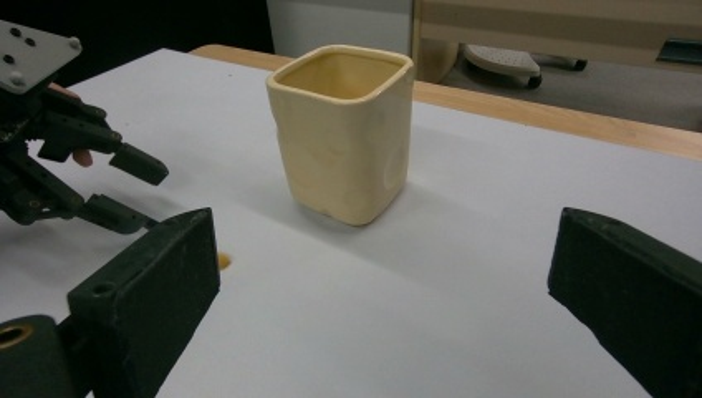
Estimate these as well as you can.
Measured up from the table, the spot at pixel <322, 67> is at 10 cm.
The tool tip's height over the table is 12 cm.
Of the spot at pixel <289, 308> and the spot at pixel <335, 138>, the spot at pixel <335, 138> is higher.
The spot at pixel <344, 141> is 8 cm above the table.
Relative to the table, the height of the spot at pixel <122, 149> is 6 cm.
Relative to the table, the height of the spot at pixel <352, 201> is 3 cm.
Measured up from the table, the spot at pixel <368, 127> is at 9 cm.
